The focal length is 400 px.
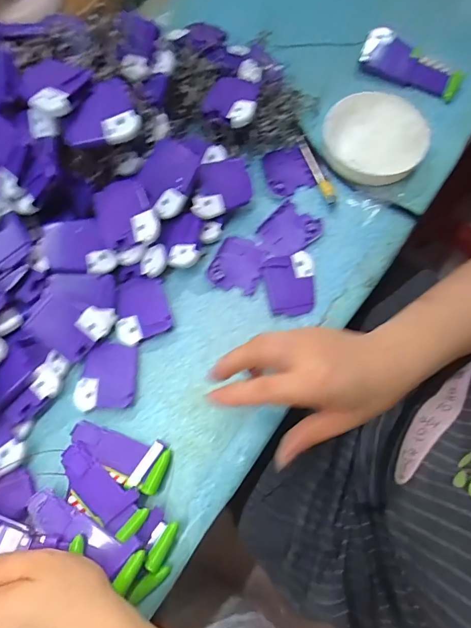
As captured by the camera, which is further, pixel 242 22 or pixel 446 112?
pixel 242 22

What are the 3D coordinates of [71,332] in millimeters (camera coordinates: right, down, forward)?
(-147, 17, 356)

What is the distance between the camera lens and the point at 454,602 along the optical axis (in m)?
0.245

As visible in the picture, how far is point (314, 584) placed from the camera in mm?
383

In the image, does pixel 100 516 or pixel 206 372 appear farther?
pixel 206 372

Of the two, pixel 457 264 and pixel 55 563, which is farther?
pixel 457 264

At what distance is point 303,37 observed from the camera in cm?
75.0

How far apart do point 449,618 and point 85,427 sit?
302 millimetres

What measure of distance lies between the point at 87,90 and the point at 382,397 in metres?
0.346

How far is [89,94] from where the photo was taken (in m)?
0.337

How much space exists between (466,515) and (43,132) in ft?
1.430

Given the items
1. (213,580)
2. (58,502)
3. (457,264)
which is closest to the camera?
(58,502)

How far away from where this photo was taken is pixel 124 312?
0.381m

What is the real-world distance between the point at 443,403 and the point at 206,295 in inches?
9.48

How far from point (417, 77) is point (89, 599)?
0.591 m

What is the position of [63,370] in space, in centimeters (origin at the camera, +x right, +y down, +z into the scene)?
(-15.8, 5.2, 36.3)

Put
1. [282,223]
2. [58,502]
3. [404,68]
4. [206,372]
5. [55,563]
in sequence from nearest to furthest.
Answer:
[55,563] < [58,502] < [206,372] < [282,223] < [404,68]

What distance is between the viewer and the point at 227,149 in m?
0.413

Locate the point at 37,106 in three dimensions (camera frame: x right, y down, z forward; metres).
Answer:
(-0.160, -0.168, 0.319)

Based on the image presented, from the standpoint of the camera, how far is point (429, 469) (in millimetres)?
311

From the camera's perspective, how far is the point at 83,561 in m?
0.280

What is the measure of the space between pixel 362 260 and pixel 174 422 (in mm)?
245

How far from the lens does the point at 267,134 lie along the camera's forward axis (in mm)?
425
